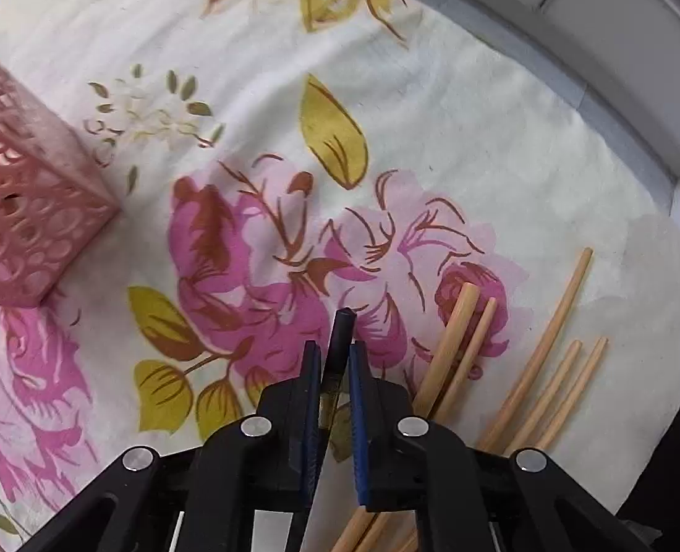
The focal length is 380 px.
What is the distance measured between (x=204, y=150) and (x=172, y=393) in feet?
0.330

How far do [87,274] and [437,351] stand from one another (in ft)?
0.492

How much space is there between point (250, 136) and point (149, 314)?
3.29 inches

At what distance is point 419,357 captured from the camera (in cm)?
14.4

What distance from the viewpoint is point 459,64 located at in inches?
6.17

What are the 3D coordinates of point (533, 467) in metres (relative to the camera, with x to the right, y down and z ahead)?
(0.040, 0.040, 0.064)

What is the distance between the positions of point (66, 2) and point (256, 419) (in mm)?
276

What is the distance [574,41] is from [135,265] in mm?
654

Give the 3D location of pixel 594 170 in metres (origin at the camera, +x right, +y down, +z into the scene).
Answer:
(0.127, -0.051, 0.154)

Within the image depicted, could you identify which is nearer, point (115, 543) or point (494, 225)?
point (115, 543)

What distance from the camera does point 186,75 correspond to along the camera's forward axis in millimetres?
150

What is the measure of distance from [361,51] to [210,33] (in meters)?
0.076

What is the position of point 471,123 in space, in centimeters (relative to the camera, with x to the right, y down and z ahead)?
(5.9, -6.7, 15.3)

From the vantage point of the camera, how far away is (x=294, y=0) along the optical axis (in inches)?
6.12

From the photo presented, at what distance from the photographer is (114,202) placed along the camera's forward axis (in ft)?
0.459

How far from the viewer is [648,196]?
0.515 ft

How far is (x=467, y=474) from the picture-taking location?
0.213 ft

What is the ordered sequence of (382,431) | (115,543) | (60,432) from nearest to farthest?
1. (115,543)
2. (382,431)
3. (60,432)

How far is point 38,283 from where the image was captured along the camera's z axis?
0.127 meters

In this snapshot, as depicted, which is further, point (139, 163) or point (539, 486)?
point (139, 163)

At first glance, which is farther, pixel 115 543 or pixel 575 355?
pixel 575 355

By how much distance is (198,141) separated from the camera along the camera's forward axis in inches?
5.79

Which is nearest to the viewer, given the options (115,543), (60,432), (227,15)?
(115,543)
